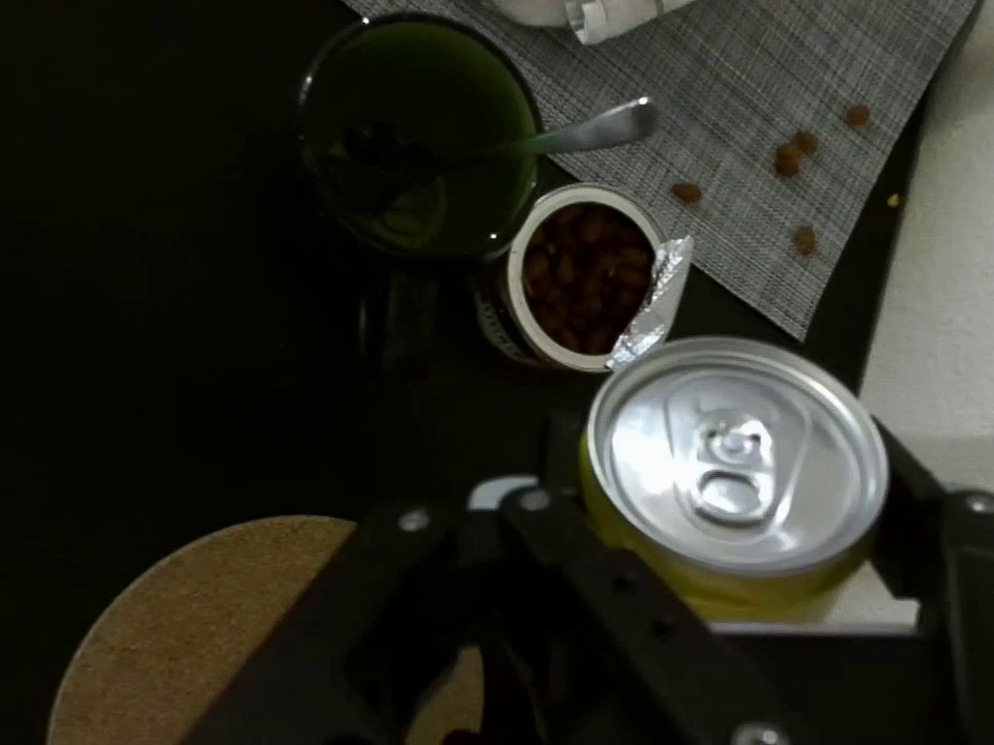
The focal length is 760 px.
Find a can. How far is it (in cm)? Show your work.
Position in the image: (733, 458)
Opposite edges: (609, 378), (858, 565)
Apparent size = √((858 - 609)² + (565 - 378)²) = 311 px
Real size ≈ 5.8 cm
Depth = focal length · real size / apparent size = 760 · 5.8 / 311 = 14.2 cm
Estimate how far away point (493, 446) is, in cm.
39.1
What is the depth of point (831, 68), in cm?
47.9
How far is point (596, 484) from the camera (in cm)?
13.7
